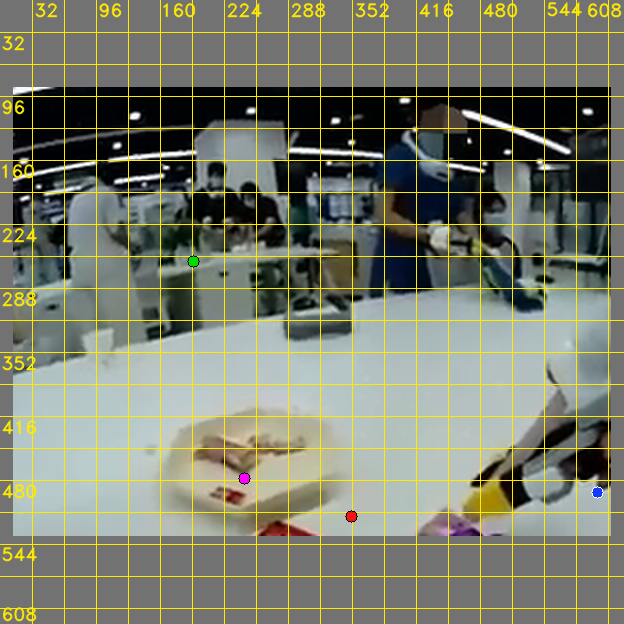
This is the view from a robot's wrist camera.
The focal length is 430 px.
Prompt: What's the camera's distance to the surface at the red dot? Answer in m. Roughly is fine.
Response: 0.4 m

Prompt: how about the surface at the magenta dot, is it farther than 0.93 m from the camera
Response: no

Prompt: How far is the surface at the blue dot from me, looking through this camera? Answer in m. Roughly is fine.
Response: 0.4 m

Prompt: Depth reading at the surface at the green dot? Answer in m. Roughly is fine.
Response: 3.2 m

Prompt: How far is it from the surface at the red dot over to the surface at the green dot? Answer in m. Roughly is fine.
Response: 3.0 m

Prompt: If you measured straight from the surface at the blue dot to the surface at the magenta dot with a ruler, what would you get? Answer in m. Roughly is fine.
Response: 0.4 m

